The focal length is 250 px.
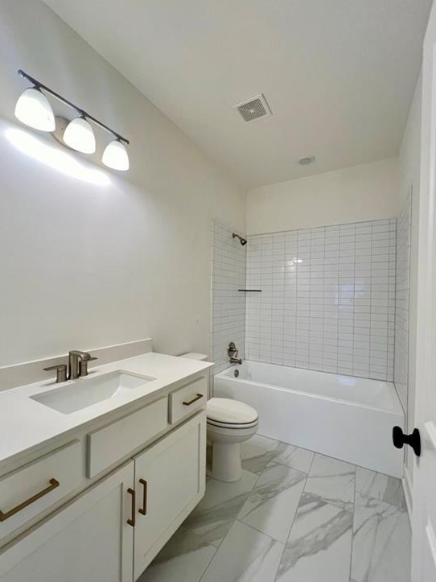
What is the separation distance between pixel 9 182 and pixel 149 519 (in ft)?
4.85

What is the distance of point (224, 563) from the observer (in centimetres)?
114

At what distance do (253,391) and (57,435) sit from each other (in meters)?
1.85

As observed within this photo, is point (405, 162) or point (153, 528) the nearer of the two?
point (153, 528)

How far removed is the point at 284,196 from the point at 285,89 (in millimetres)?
1322

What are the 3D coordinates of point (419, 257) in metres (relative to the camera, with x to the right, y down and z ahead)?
(0.58, -0.09, 0.71)

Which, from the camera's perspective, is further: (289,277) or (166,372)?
(289,277)

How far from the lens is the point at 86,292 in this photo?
51.0 inches

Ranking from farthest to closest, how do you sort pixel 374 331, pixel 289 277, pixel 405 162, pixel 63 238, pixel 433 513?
pixel 289 277 → pixel 374 331 → pixel 405 162 → pixel 63 238 → pixel 433 513

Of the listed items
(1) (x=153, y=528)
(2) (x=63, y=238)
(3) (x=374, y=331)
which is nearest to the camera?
(1) (x=153, y=528)

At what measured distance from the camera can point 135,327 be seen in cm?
157

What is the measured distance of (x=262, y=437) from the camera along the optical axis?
2.20 metres

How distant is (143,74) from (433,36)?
4.80ft

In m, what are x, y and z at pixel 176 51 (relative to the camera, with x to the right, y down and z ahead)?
(-0.22, -1.28, 1.36)

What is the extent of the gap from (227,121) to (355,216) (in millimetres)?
1521

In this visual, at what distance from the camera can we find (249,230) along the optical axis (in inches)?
120

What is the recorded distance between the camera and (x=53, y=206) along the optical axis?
1.17 m

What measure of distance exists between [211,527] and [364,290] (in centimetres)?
225

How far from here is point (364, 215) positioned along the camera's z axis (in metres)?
2.44

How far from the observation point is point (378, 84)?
153cm

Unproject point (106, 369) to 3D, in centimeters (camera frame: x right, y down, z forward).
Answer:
(-58, 41, 129)

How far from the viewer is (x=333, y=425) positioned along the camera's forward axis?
1.94m

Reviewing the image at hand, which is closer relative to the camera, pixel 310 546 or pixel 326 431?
pixel 310 546
